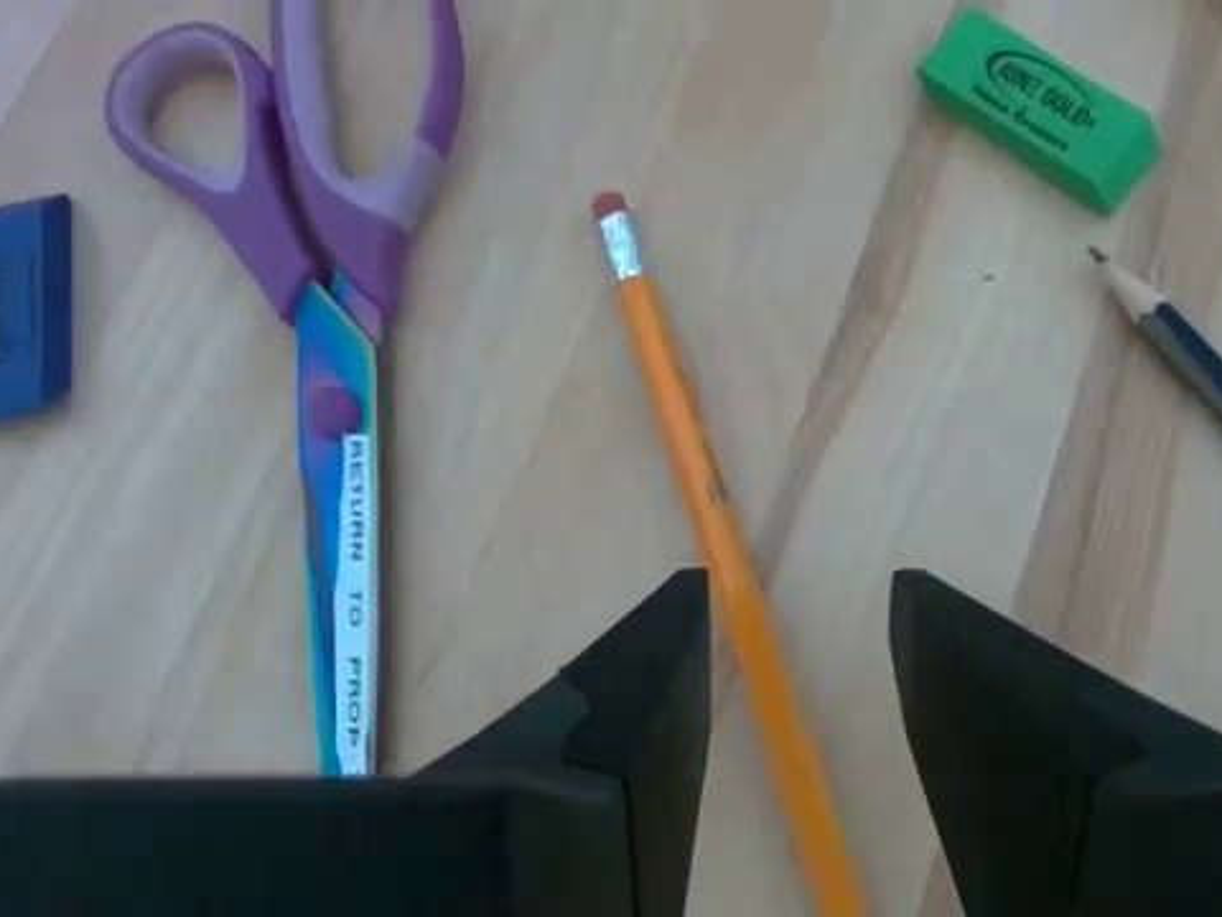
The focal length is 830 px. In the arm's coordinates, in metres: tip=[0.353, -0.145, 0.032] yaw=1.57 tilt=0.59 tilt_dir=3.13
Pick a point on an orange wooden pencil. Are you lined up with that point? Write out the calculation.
Orange wooden pencil: pixel (711, 520)
Where the gripper would land: (786, 625)
Offset right in the picture ~ -0.014 m
Offset up in the picture ~ 0.018 m
Picture right, in the arm's axes = (cos(yaw), sin(yaw)) = (cos(1.57), sin(1.57)) = (0.001, 1.000)
Picture up, in the arm's axes = (-sin(yaw), cos(yaw)) = (-1.000, 0.001)
Move = offset right * picture right + offset up * picture up = -0.014 * (0.001, 1.000) + 0.018 * (-1.000, 0.001) = (-0.018, -0.014) m
Goal = tip + move = (0.353, -0.145) + (-0.018, -0.014) = (0.335, -0.159) m
Length of the move = sqrt((-0.018)**2 + (-0.014)**2) = 0.023 m
Lined up (within 0.02 m)? 0.023 >= 0.02, so no
